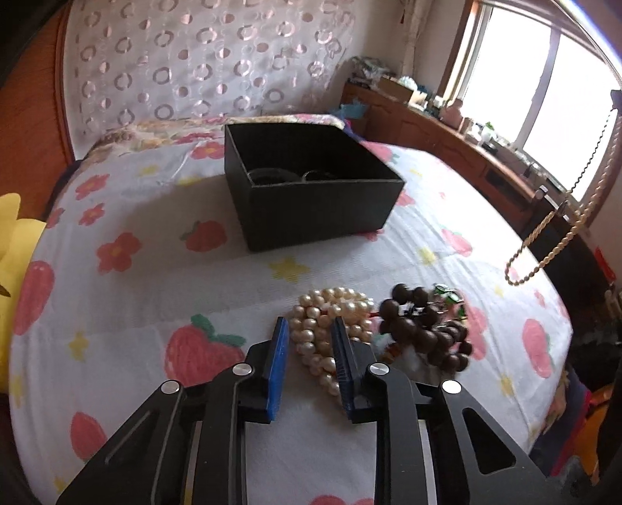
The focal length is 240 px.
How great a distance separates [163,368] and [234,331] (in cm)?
5.0

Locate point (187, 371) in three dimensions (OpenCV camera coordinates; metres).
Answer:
(-0.068, 0.059, 0.110)

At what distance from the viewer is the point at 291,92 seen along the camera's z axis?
164.8 centimetres

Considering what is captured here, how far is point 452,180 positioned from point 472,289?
0.28 meters

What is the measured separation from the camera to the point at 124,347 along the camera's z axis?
0.11 m

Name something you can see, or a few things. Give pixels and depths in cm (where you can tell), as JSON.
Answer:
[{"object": "wooden cabinet", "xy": [466, 155], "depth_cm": 106.1}, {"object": "pearl necklace", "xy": [308, 336]}, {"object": "dark wooden bead bracelet", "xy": [423, 330]}, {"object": "black open box", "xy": [311, 194], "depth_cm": 15.0}, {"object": "gold rope chain", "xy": [566, 239]}]

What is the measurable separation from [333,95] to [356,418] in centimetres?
236.2

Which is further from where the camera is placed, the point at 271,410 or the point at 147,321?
the point at 147,321

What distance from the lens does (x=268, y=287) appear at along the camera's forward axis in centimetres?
15.7

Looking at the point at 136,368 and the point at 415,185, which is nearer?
the point at 136,368

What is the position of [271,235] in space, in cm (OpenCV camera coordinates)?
(-2.7, -2.0, 16.5)

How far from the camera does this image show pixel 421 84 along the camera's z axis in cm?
146.6

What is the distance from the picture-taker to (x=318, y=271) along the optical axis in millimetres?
173

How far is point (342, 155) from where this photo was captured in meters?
0.24

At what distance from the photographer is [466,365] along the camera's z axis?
0.431ft

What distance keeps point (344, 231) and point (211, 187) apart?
13.7 cm

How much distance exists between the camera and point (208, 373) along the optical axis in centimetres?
11.3

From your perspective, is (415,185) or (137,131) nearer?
(415,185)
